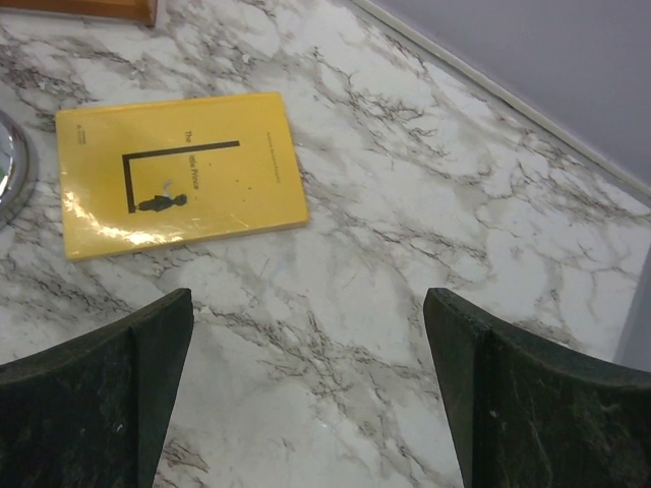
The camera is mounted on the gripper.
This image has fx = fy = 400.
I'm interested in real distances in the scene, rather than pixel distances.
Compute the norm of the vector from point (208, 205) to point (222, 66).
0.171 meters
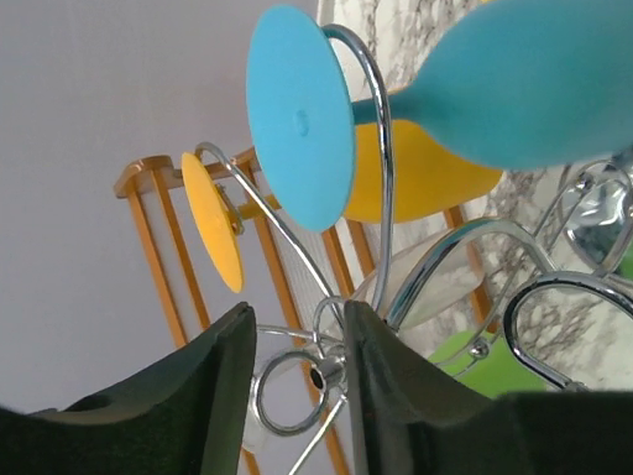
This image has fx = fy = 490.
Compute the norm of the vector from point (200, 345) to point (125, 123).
0.529 meters
